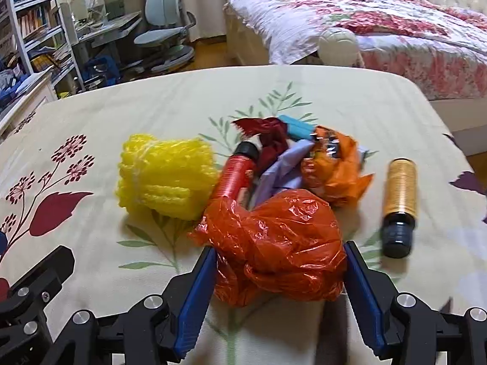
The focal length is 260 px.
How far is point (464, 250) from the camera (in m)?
0.146
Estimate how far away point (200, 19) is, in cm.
225.1
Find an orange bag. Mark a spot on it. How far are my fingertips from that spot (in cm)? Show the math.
Where the fingertips would meet: at (280, 258), depth ≈ 12.9 cm
Orange bag: at (285, 246), depth ≈ 9.8 cm
Forward = object depth - fingertip depth = 9.8 - 12.9 = -3.1 cm
Right of the fingertips ≈ 0.2 cm
Down from the fingertips ≈ -1.4 cm
Total distance = √(forward² + right² + down²) = √((-3.1)² + 0.2² + (-1.4)²) = 3.4 cm
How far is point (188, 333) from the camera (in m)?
0.068
